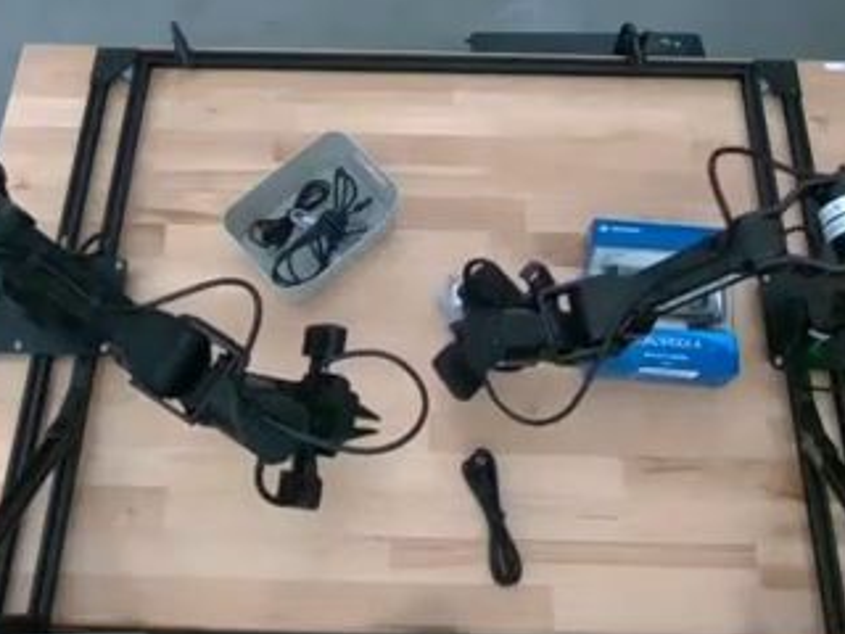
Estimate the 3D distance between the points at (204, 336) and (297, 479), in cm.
17.7
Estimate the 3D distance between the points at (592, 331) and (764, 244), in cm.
19.2
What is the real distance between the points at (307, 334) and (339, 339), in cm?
4.6
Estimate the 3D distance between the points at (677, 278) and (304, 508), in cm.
41.3
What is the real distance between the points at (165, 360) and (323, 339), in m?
0.174
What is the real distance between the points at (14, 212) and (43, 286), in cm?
6.4
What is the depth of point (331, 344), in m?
0.856
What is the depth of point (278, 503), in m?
0.832
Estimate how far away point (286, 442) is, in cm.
72.9
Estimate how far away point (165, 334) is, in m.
0.739
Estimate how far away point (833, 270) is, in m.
0.683
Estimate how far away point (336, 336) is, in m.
0.858
